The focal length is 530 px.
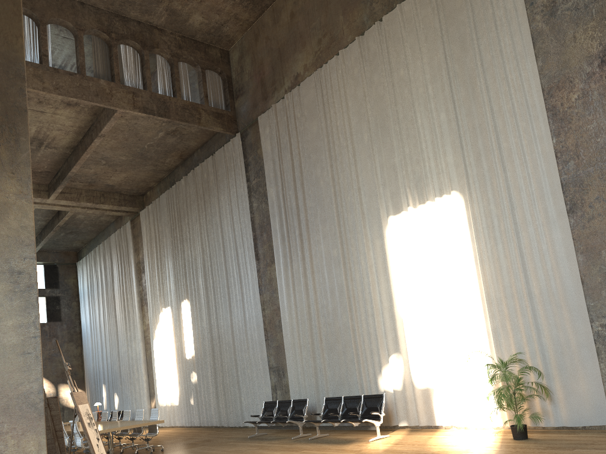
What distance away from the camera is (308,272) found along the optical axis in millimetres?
13278

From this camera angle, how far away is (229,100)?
54.9ft

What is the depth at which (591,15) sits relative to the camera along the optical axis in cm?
870

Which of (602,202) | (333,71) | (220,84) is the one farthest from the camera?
(220,84)

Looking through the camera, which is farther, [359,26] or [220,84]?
[220,84]

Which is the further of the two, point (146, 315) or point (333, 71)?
point (146, 315)

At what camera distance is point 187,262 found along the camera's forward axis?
18.3 m

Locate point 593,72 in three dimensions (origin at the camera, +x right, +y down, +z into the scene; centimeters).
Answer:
(449, -235, 857)

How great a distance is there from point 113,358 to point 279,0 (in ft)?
54.6

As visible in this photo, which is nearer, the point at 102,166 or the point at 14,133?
the point at 14,133

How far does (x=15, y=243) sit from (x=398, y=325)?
25.0 ft

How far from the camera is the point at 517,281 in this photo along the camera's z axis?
8904 mm

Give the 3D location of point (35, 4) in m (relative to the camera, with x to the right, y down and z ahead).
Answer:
(-6.51, -5.36, 13.71)

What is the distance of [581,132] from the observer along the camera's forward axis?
338 inches

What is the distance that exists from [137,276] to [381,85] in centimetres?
1431

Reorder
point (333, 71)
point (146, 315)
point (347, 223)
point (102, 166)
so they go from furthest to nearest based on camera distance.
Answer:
point (146, 315) → point (102, 166) → point (333, 71) → point (347, 223)

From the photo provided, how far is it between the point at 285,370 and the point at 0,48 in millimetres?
10299

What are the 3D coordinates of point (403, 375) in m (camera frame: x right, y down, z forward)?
(2.07, 3.05, 10.56)

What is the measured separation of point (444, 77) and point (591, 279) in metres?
4.70

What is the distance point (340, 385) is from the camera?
12011 millimetres

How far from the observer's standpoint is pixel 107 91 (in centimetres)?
1421

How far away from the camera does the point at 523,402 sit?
7886 millimetres

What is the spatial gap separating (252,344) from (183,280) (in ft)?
15.6
